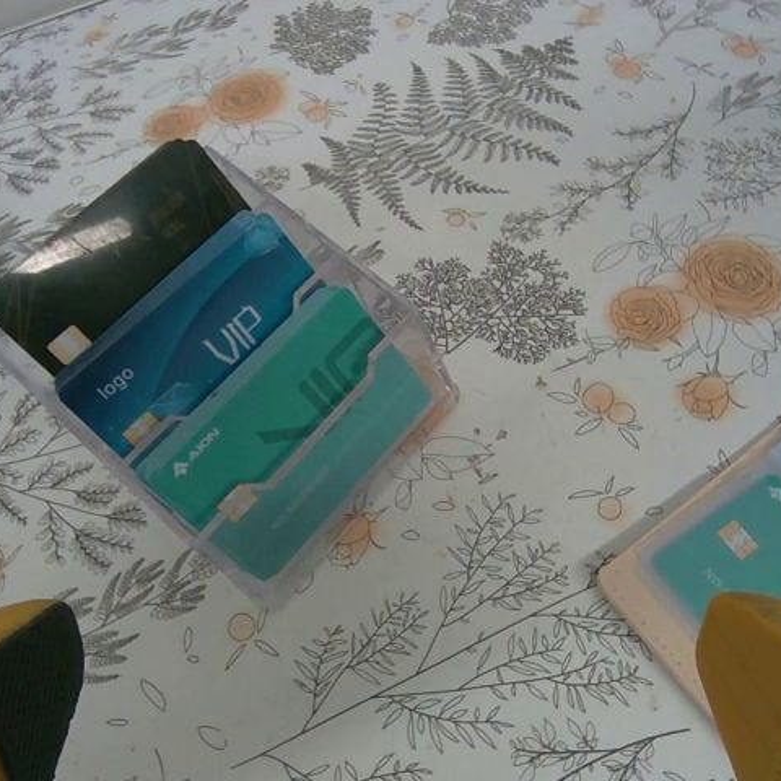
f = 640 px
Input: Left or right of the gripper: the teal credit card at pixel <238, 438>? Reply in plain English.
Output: To reach the teal credit card at pixel <238, 438>, the hand has to go left.
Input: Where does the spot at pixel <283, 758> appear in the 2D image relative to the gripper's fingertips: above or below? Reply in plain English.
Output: The spot at pixel <283, 758> appears below the gripper's fingertips in the 2D image.
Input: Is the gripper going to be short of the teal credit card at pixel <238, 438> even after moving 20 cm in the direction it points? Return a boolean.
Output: False
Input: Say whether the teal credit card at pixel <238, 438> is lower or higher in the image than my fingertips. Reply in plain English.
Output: In the image, the teal credit card at pixel <238, 438> appears higher than the fingertips.
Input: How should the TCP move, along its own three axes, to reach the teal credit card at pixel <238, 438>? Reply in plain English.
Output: The fingertips will meet the teal credit card at pixel <238, 438> after a gripper-frame move of 4.6 cm left, 2.9 cm down and 10.7 cm forward.
